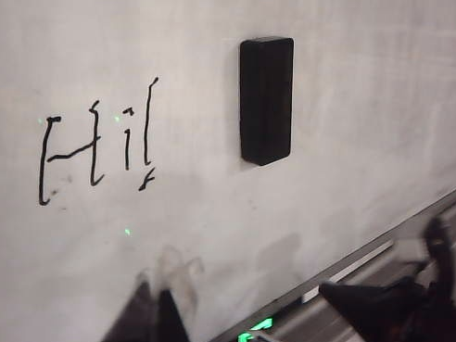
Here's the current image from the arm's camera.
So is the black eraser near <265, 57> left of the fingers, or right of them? Right for the black eraser near <265, 57>.
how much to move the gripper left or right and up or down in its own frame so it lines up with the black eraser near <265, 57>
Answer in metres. Go 0.075 metres to the right and 0.054 metres down.
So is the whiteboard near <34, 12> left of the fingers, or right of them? Left for the whiteboard near <34, 12>.
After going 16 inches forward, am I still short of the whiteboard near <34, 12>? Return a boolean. False
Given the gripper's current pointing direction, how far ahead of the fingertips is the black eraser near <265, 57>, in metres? About 0.313 metres.
